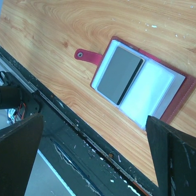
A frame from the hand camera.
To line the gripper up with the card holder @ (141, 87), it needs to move 69 millimetres to the right.
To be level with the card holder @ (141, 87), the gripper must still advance 102 millimetres.
